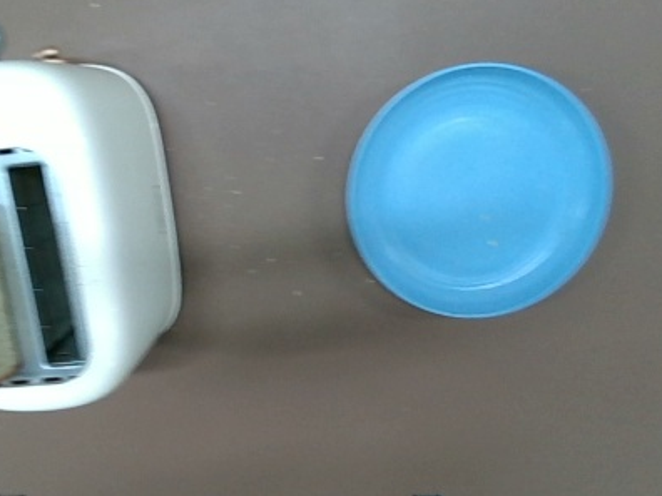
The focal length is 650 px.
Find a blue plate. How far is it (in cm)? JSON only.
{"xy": [478, 182], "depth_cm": 51.5}
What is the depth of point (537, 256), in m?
0.522
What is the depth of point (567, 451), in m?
0.571
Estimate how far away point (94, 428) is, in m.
0.607
